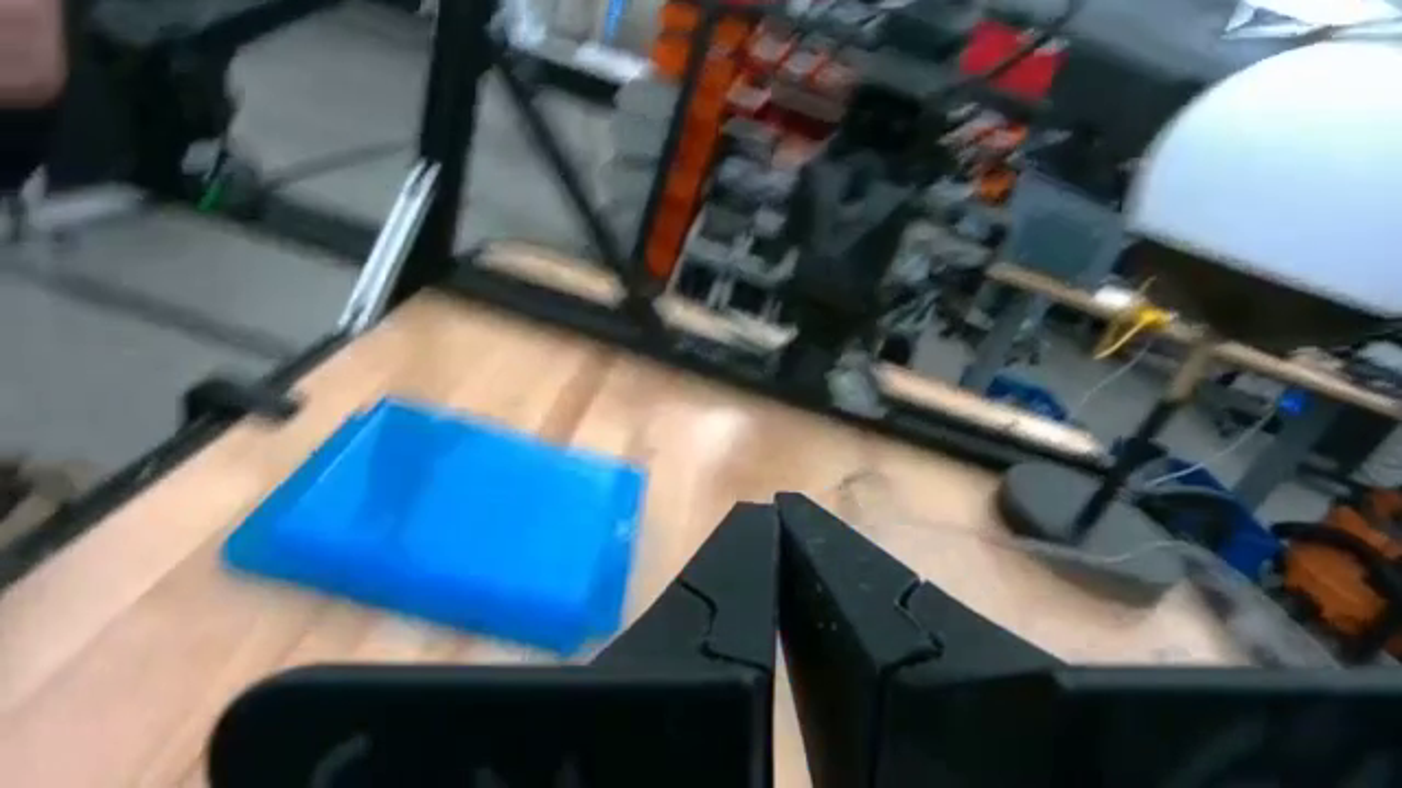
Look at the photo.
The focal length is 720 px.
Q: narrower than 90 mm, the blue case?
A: No.
